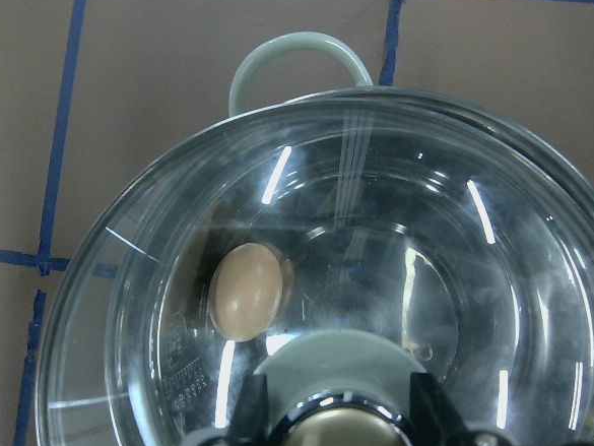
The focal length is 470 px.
Checking: how far is the lid at (432, 292) from my camera right now? I need it in inches. Tell me briefly.
Answer: Roughly 11.0 in from the viewpoint.
From pixel (270, 236), how far is the egg at (247, 292)? I need it in inches. Tell me briefly.
Answer: ~1.3 in
Is the egg at (247, 292) or pixel (155, 315) the nearer one? Answer in a sentence.
Answer: Pixel (155, 315) is closest.
Which of the two, pixel (270, 236) or pixel (320, 441), is further from the camera? Tell me briefly.
Answer: Farther: pixel (270, 236)
What's the camera's distance to pixel (500, 426)? I need it in inches. Answer in a sentence.
Answer: The depth is 9.8 in.
Find the distance between pixel (6, 25) and the camera. I need it in inches. Answer in a sentence.
Answer: The depth is 14.8 in.
Estimate the distance between the camera and pixel (508, 1). I need it in inches. Tell me briefly.
Answer: 13.1 in.
Tell me the distance from the camera to pixel (134, 363). I need it in inches. Tell me briefly.
Answer: Approximately 8.8 in.
